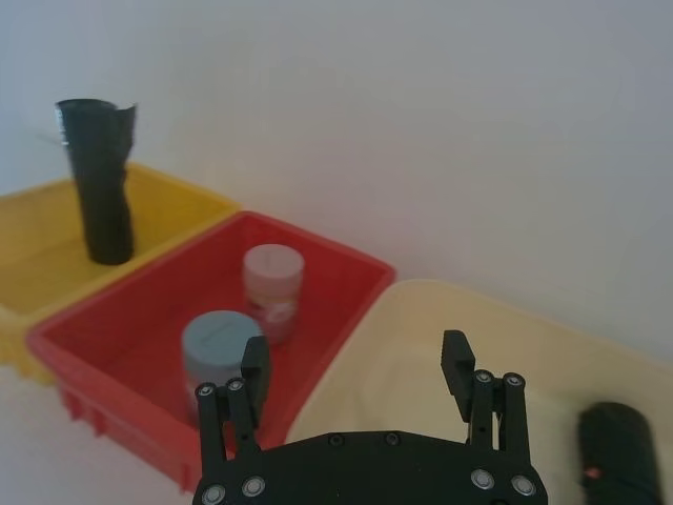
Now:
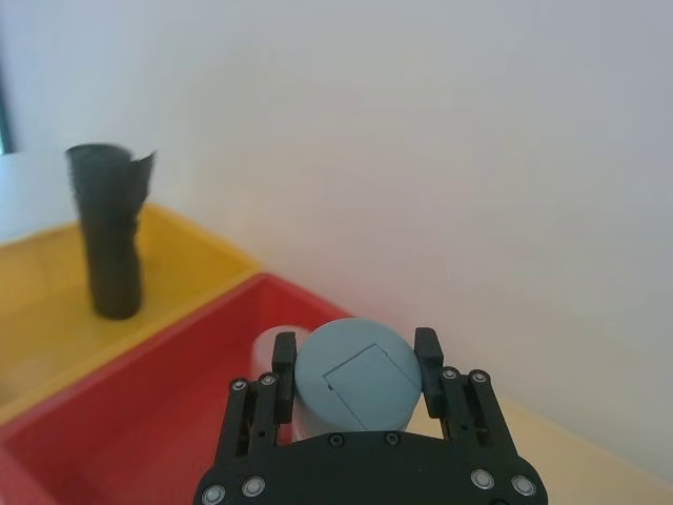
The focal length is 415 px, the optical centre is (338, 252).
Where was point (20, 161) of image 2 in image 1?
out of view
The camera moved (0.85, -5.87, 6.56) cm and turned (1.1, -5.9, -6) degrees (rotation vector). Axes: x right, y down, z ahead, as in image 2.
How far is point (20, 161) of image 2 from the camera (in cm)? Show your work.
In image 1: out of view, so can't triangulate
Estimated depth ≈ 56.2 cm
